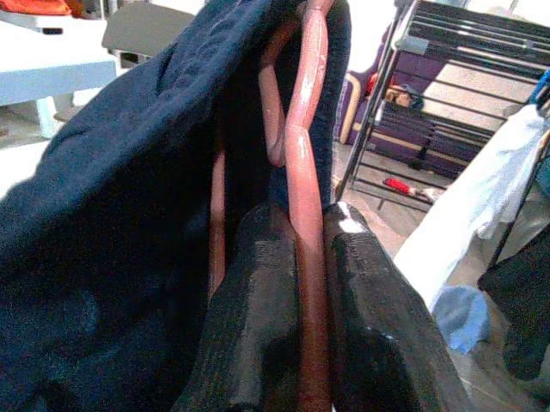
Query: Which is nearest the camera out of the surface at (434, 235) and the surface at (299, 105)? Return JSON.
Result: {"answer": "surface at (299, 105)"}
Query: Which is nearest the camera out of the surface at (362, 313) and the surface at (474, 336)? Return JSON.
Result: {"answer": "surface at (362, 313)"}
Query: Which is nearest the camera out of the surface at (339, 228) and the surface at (453, 221)? Return JSON.
Result: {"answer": "surface at (339, 228)"}
Query: Tell me how far it is between the surface at (453, 221) and the surface at (339, 228). (Unit: millimetres) Return JSON.
Result: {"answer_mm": 707}
Query: Estimate the camera's range to the surface at (278, 257). (Unit: millimetres) Return JSON.
Result: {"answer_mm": 64}
Query: Please estimate how far the surface at (278, 257) lies from the surface at (362, 313). (Unit: millimetres) Return JSON.
Result: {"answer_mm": 17}
